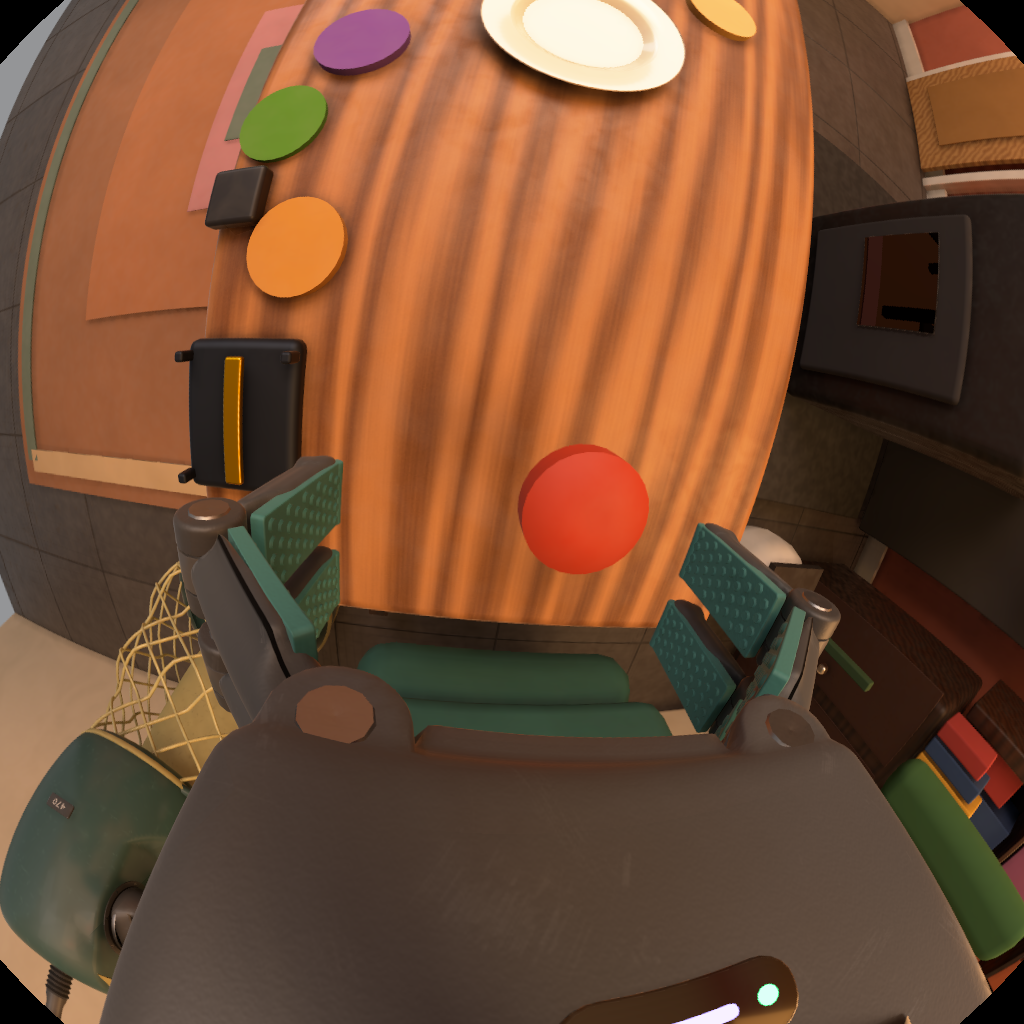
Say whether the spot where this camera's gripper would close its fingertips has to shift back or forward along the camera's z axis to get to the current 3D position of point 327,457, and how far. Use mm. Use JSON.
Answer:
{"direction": "back", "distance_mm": 20}

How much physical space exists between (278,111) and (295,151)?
0.06 m

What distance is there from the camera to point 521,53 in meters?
0.19

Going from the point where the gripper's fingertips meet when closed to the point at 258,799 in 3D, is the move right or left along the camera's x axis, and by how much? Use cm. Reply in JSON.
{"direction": "left", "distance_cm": 2.1}

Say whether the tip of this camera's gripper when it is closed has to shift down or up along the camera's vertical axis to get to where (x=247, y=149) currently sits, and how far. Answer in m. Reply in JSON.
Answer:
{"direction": "up", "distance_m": 0.337}

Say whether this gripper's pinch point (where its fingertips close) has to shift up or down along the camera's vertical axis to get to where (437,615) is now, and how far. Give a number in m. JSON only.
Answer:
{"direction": "down", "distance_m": 0.091}

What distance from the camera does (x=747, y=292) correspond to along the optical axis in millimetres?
314

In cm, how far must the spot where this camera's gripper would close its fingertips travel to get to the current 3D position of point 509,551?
26.4

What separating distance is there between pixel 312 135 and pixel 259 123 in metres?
0.06

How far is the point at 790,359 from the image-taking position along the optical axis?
346 millimetres

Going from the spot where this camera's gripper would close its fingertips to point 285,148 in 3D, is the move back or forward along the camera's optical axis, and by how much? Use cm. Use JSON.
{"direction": "forward", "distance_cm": 8.5}

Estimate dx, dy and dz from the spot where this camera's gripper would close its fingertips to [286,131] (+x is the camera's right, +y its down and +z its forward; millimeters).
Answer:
(-196, -346, 77)

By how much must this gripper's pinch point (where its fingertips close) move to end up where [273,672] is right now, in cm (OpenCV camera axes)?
(-3.1, 0.3, -8.5)

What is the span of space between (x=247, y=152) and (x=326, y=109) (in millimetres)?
79

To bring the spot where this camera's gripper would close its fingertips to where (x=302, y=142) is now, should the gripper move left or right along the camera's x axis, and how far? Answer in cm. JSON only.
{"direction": "left", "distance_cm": 17.9}

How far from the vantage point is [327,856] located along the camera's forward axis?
0.02 m

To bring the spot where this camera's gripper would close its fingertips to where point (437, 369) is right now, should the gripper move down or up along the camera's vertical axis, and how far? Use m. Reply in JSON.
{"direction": "up", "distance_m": 0.134}

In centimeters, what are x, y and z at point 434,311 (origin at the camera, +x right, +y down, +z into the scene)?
(-6.2, -16.2, 30.0)

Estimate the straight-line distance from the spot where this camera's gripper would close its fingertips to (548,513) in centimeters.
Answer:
13.4

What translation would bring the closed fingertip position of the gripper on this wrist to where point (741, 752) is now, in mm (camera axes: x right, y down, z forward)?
(27, 12, -90)
